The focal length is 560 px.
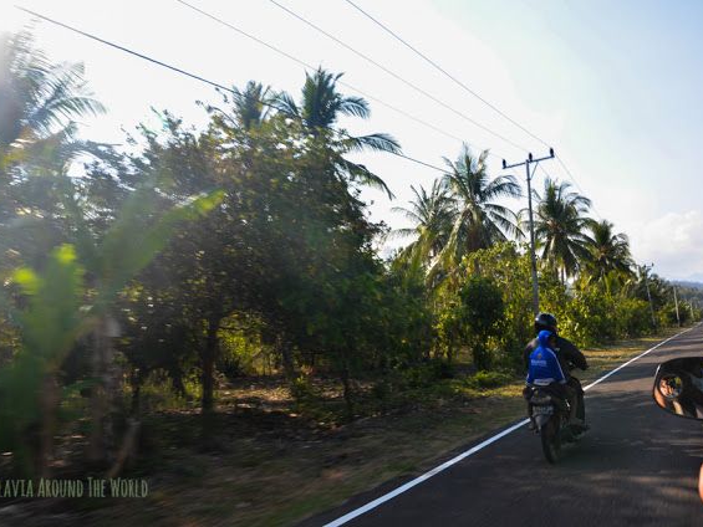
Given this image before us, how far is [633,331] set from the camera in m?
51.8

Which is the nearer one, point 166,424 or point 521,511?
point 521,511

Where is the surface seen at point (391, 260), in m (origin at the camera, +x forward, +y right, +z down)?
(13.08, 0.94, -0.07)

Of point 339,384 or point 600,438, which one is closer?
point 600,438

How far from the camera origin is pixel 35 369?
5956mm

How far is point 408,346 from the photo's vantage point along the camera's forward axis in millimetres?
12961

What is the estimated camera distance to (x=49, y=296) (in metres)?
6.08

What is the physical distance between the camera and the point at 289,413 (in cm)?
1276

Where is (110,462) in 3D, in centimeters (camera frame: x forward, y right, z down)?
(697, -299, 248)

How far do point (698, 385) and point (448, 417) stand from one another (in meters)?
9.50

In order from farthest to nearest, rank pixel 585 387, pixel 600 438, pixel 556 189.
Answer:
pixel 556 189 > pixel 585 387 > pixel 600 438

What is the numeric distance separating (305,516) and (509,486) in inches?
83.9

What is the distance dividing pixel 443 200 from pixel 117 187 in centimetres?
2680

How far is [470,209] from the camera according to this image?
3128cm

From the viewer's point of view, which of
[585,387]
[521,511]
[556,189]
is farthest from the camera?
[556,189]

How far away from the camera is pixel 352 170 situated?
12392mm

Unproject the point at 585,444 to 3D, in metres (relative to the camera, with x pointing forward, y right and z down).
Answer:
(7.62, 3.23, 2.50)

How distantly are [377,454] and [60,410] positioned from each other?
4.33 meters

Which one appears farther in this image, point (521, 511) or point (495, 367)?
point (495, 367)

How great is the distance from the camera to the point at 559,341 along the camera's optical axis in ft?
23.8

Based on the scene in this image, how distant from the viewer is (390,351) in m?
11.7

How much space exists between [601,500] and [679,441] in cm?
299

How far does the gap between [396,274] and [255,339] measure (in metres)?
3.71
